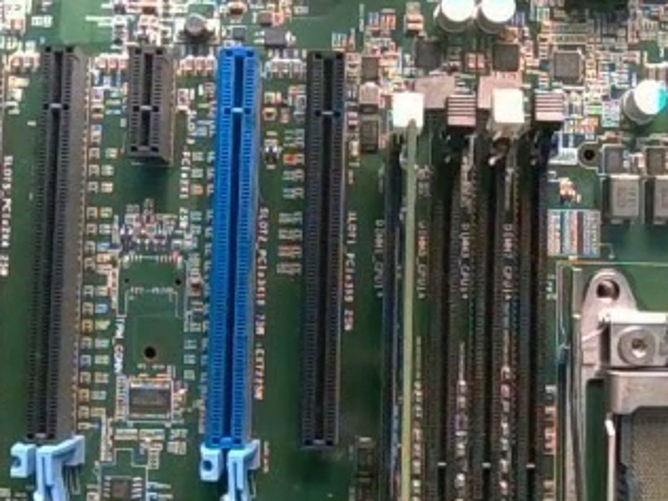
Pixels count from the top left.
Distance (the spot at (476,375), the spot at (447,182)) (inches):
1.8
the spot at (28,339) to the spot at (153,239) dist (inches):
1.5
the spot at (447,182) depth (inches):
7.7
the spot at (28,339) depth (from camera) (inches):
7.8
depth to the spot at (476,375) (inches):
7.6
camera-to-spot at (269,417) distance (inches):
7.7
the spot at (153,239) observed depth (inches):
7.8
